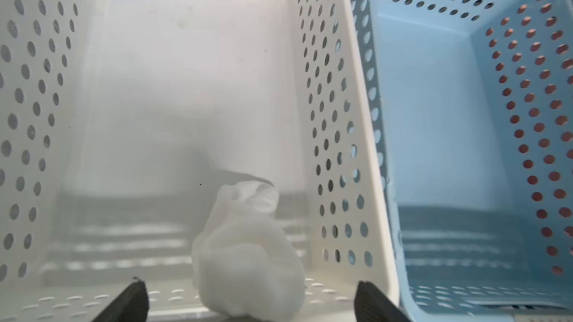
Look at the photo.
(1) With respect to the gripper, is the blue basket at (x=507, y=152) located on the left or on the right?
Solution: right
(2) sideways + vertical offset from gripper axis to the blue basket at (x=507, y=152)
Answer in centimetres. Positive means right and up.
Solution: (25.9, -3.4)
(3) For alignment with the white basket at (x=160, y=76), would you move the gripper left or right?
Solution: left
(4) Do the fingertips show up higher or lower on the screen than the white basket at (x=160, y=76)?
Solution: lower
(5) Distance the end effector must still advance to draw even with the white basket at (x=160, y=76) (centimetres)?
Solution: 16.1
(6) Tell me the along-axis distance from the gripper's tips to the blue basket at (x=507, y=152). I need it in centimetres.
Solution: 17.2
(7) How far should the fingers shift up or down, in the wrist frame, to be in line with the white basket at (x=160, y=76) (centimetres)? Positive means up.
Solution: 4.1
